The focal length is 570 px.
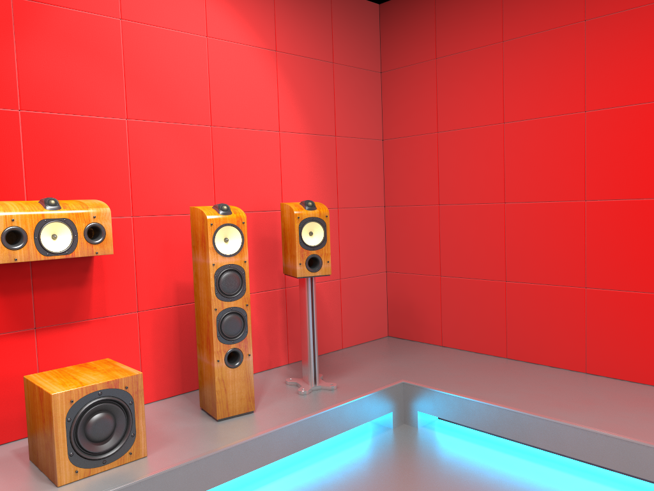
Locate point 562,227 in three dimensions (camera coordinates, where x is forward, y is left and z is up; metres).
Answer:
(3.33, -1.38, 0.10)

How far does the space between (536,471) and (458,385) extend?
0.63 metres

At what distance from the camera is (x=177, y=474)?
2.28m

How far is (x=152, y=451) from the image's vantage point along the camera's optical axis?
2.43 metres

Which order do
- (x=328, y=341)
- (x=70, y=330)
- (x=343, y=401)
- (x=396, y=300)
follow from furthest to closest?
1. (x=396, y=300)
2. (x=328, y=341)
3. (x=343, y=401)
4. (x=70, y=330)

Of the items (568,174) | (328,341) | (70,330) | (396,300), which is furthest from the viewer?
(396,300)

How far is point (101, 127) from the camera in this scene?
2819 mm

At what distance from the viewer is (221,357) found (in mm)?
2729

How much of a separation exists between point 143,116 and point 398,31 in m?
2.05

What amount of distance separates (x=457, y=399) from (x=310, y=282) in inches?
39.3

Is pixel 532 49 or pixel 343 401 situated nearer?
pixel 343 401

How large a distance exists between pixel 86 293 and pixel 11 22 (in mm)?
1275

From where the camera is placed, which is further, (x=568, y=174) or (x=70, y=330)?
(x=568, y=174)

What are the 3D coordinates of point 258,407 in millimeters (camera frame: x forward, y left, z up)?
(2916, 353, -833)

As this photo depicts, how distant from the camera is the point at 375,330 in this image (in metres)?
4.28

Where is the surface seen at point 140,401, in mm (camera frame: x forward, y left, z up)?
(2350, 772, -648)

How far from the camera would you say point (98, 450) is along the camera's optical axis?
2.23 m

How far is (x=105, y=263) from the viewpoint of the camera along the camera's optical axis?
9.35ft

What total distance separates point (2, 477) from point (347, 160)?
2738 millimetres

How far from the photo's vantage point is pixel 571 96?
3.23 metres

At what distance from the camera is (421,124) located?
400cm

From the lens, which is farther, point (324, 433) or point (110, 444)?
point (324, 433)

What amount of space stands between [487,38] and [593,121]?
891mm
